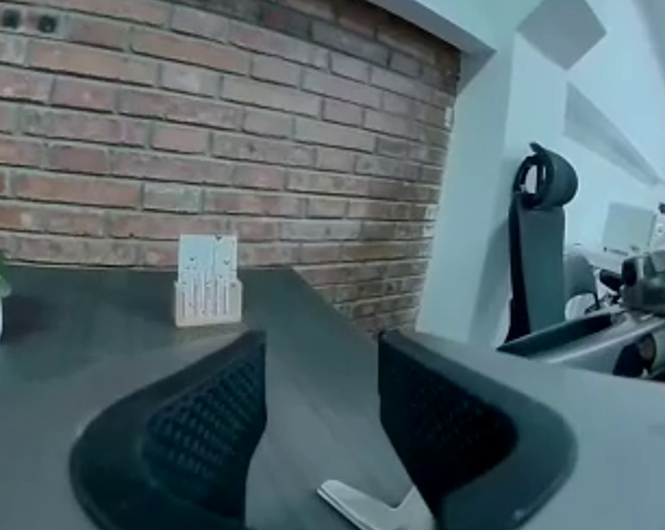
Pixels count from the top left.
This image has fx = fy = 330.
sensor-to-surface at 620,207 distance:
1.428 meters
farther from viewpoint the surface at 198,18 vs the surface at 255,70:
the surface at 255,70
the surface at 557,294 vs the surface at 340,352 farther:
the surface at 557,294
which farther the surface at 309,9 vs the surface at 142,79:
the surface at 309,9
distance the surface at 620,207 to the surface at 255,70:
1.907 meters
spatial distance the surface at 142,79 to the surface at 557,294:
1.179 meters
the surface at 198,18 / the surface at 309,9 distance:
0.249 meters
